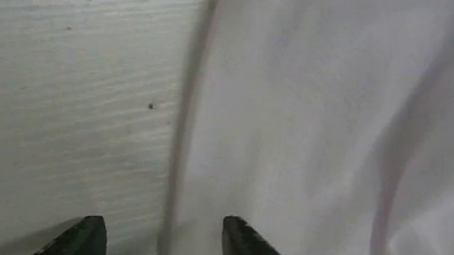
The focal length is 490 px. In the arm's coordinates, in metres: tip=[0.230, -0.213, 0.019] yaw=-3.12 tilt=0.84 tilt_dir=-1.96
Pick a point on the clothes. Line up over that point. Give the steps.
Clothes: at (386, 91)
Spot straight below the gripper: (147, 219)
Error right in the picture ≈ 0.100 m
Error up in the picture ≈ 0.042 m
Picture right, in the arm's axes = (cos(yaw), sin(yaw)) = (cos(-3.12), sin(-3.12)) = (-1.000, -0.022)
Picture up, in the arm's axes = (-sin(yaw), cos(yaw)) = (0.022, -1.000)
Move = error right × picture right + error up × picture up = 0.100 × (-1.000, -0.022) + 0.042 × (0.022, -1.000) = (-0.099, -0.044) m
New position = tip + move = (0.230, -0.213) + (-0.099, -0.044) = (0.131, -0.257) m
Length of the move = √((-0.099)² + (-0.044)²) = 0.108 m
Lined up already (within 0.02 m)? 0.108 ≥ 0.02, so no
